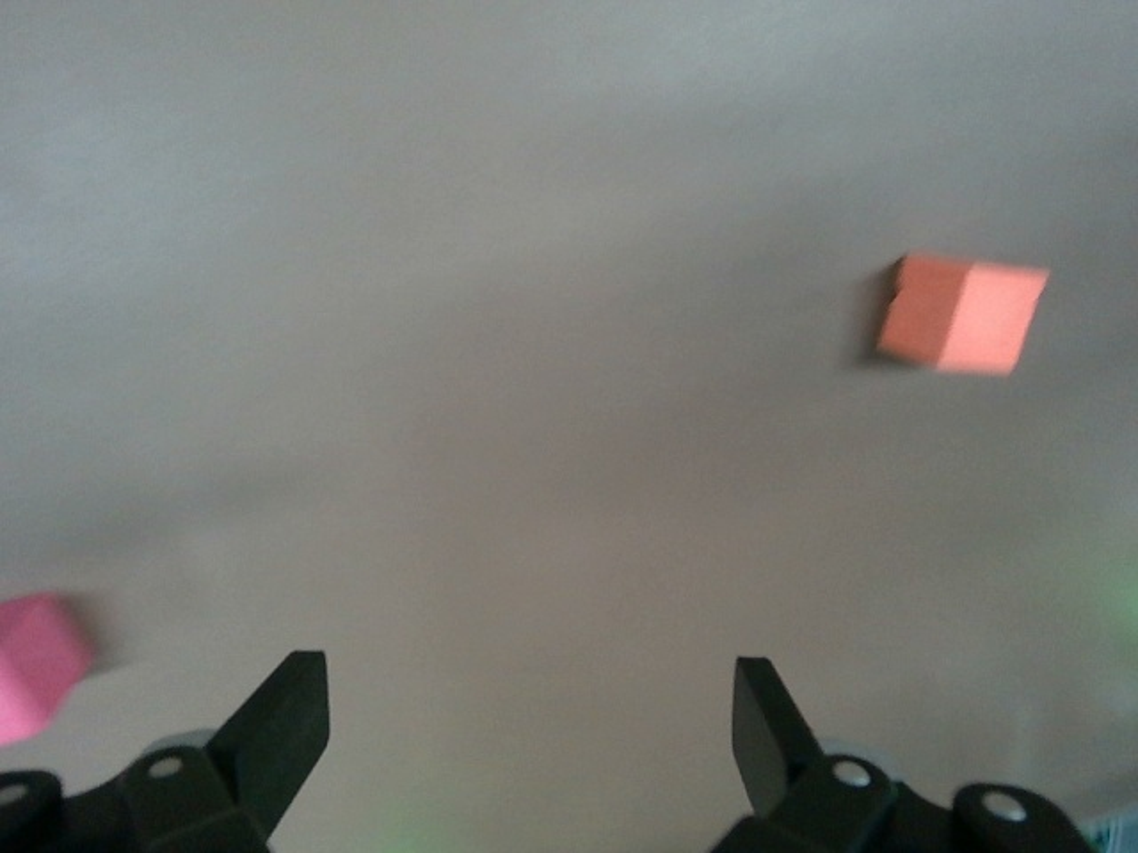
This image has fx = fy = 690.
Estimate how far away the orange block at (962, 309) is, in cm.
41.9
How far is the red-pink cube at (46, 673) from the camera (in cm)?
41.0
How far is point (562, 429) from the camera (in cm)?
45.8
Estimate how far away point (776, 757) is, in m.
0.118
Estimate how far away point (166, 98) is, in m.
0.344
